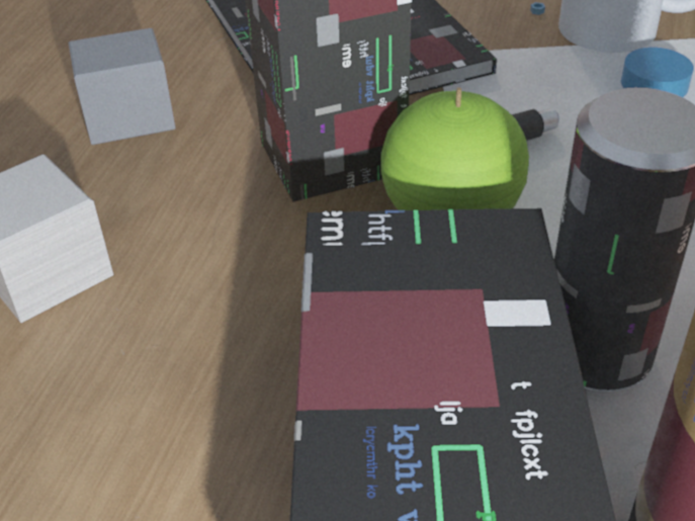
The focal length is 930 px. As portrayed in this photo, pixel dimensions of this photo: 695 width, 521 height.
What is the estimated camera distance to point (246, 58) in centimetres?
65.5

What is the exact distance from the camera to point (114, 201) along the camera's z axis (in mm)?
544

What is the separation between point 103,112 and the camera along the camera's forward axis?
573mm

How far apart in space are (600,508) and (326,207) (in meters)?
0.267

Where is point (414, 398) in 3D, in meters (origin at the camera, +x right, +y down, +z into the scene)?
(0.025, 0.052, 0.350)

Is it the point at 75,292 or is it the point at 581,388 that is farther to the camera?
the point at 75,292

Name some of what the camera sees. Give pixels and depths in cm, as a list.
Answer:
- block [121, 85]: 56.4 cm
- cap [658, 70]: 60.3 cm

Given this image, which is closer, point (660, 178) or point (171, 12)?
point (660, 178)

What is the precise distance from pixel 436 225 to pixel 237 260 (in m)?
0.129

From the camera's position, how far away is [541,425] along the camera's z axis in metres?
0.339

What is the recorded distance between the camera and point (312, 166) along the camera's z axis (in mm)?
526

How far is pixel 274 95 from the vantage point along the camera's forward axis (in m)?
0.509

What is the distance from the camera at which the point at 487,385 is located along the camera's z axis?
1.158ft

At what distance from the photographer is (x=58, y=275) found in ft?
1.547

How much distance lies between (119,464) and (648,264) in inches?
9.41

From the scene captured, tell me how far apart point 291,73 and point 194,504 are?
0.221 meters

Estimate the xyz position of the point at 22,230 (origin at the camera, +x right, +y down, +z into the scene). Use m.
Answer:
(-0.154, -0.014, 0.445)

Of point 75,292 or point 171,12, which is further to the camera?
point 171,12
